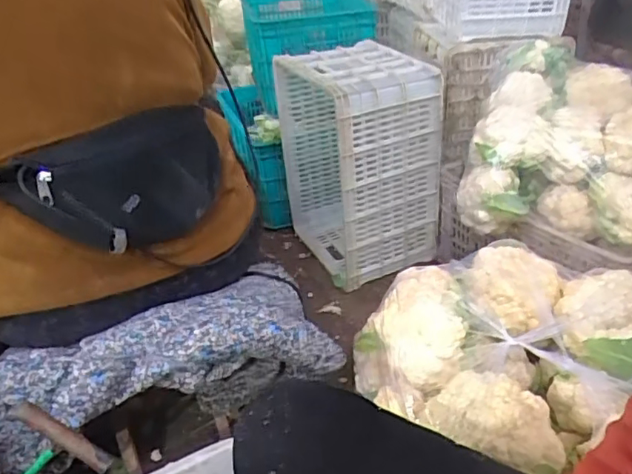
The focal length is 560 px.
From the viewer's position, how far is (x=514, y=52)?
1253mm

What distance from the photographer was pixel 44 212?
2.185 ft

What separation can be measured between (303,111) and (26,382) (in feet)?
3.11

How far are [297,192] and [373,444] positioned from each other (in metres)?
1.23

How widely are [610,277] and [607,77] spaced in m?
0.59

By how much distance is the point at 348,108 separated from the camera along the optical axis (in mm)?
1114

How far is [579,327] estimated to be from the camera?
2.347ft

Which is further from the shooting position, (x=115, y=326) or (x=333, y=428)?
(x=115, y=326)

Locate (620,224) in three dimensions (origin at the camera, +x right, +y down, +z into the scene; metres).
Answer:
(0.566, -0.024, 1.013)

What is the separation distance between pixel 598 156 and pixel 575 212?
0.398ft

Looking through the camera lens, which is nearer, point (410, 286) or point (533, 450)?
point (533, 450)

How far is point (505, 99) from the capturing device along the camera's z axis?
1.16m

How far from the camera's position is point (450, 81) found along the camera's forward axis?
1.34 meters

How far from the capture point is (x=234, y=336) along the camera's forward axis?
0.72 m

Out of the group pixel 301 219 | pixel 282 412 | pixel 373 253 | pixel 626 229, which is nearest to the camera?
pixel 282 412

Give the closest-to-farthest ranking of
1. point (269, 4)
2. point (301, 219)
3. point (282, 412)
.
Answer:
point (282, 412)
point (301, 219)
point (269, 4)

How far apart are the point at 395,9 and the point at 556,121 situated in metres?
0.76

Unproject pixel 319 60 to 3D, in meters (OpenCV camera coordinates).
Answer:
(0.009, -0.409, 1.311)

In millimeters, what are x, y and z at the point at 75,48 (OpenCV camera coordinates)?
(-302, -237, 735)

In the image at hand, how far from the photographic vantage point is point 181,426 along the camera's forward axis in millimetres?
1070

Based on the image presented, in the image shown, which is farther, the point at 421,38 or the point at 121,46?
the point at 421,38

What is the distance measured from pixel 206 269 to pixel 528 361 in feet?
1.60

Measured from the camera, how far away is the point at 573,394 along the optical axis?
0.70 meters
